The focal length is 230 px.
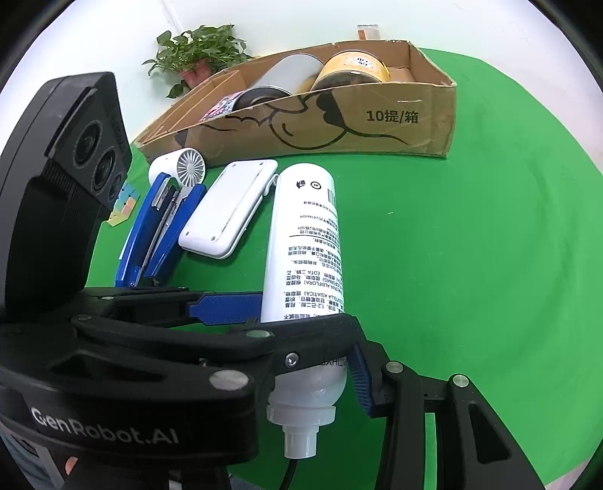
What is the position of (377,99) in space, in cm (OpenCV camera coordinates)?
(6.3, -13.5, 15.1)

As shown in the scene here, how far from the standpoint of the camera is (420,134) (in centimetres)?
16.8

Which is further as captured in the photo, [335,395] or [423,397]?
[335,395]

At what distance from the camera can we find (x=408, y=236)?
0.15 metres

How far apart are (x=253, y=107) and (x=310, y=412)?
238mm

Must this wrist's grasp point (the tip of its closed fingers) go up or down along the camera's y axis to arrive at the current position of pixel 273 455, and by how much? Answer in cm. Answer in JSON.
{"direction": "down", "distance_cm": 8.2}

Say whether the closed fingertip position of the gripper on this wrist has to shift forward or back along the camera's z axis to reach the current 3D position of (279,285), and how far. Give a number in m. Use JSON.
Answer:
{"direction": "back", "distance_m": 0.021}

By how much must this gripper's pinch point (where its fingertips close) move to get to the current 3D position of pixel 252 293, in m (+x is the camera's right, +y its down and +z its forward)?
(-0.030, -0.018, 0.004)

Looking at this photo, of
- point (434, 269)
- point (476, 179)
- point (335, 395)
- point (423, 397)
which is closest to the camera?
point (423, 397)

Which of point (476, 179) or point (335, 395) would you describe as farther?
point (476, 179)

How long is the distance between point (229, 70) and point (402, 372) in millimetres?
646

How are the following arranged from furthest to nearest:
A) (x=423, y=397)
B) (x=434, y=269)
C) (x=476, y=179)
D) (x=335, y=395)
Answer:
1. (x=476, y=179)
2. (x=434, y=269)
3. (x=335, y=395)
4. (x=423, y=397)

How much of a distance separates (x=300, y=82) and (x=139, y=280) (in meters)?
0.25

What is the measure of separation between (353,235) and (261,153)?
150 mm

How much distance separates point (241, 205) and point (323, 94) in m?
0.12

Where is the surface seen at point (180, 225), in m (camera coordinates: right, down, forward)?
(-0.113, -0.034, 0.196)

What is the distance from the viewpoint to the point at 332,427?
108 mm

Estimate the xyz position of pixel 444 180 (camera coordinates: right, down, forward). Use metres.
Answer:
(0.124, -0.071, 0.166)

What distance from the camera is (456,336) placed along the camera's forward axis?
4.33 inches

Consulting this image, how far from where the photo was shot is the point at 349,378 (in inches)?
4.61

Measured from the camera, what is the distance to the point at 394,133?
176mm

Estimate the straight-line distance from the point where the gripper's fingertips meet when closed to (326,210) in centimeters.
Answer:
6.7

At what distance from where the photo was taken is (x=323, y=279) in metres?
0.11

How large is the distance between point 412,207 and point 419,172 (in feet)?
0.15

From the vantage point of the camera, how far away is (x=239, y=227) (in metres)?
0.17

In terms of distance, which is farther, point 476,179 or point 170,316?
point 476,179

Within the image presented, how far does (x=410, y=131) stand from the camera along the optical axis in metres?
0.17
